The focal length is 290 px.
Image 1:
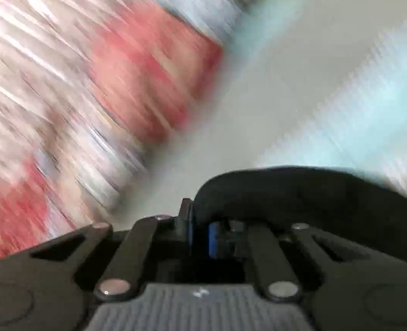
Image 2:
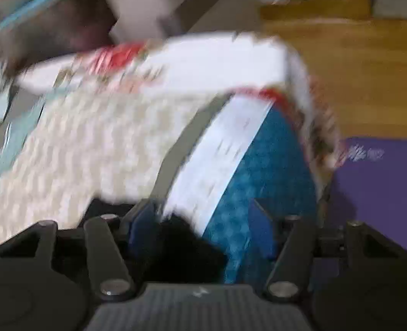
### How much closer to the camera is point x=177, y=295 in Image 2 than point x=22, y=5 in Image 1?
29.6 in

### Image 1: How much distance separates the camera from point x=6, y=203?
about 38.7 in

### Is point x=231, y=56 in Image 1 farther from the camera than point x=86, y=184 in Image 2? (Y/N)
Y

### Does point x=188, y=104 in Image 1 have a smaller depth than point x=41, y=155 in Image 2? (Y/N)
N

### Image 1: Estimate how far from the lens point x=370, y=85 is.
about 11.0 in

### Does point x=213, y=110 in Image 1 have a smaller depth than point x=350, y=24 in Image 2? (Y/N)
Y

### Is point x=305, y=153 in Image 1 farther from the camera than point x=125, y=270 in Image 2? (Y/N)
Y

